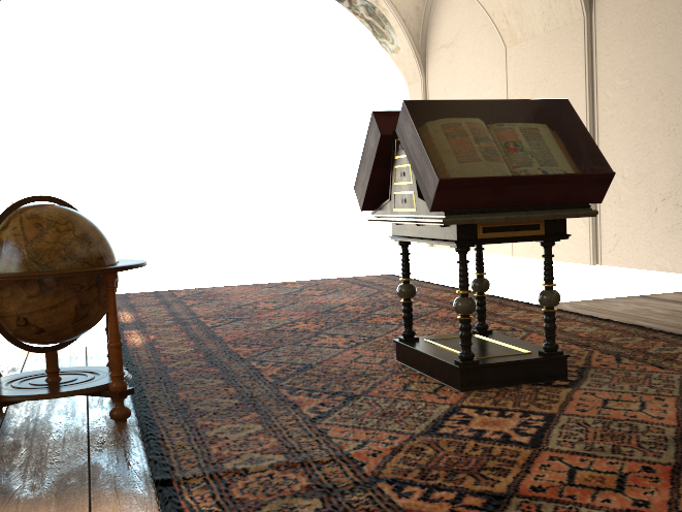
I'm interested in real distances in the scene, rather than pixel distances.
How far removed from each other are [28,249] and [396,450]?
258 cm

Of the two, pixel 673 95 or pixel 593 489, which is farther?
pixel 673 95

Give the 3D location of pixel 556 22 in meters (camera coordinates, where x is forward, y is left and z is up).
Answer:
(16.15, -3.84, 4.16)

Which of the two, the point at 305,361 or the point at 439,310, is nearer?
the point at 305,361

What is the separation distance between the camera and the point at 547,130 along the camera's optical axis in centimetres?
613

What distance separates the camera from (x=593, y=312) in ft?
31.7

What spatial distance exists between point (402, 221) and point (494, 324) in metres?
2.88

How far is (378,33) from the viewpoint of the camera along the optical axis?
23.7 metres

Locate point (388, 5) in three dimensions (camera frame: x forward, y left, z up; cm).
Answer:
(2185, -114, 594)

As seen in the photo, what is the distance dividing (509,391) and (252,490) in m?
2.30

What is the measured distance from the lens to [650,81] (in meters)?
13.7

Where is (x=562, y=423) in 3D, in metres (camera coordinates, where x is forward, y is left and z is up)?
(5.03, -1.24, -0.94)

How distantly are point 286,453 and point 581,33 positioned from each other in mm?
12464

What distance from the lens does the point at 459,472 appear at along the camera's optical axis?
4.28 meters

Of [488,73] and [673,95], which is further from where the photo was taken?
[488,73]

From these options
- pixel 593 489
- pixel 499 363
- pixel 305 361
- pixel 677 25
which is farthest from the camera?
pixel 677 25

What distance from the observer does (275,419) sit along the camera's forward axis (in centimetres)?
555

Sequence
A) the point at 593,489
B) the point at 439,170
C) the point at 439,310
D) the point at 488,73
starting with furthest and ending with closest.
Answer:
the point at 488,73, the point at 439,310, the point at 439,170, the point at 593,489

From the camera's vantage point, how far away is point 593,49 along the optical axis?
15226 millimetres

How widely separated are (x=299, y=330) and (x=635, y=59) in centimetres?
793

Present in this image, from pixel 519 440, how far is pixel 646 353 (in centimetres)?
267

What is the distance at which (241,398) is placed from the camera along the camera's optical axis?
20.3ft

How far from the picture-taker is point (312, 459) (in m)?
4.61
